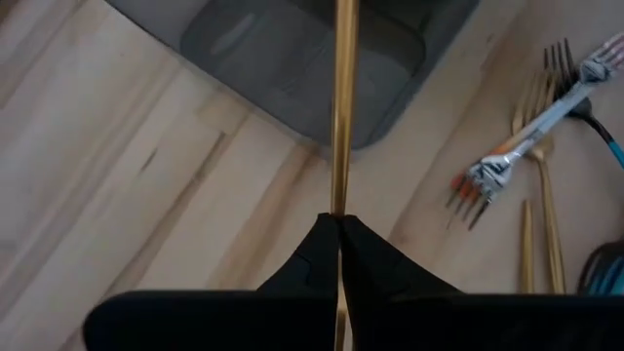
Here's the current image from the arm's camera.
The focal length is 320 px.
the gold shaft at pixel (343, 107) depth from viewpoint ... 10 cm
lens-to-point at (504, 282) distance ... 21 cm
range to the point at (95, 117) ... 25 cm
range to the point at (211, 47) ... 25 cm
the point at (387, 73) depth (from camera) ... 24 cm
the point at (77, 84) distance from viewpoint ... 25 cm
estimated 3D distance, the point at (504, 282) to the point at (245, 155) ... 20 cm
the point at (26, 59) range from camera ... 26 cm
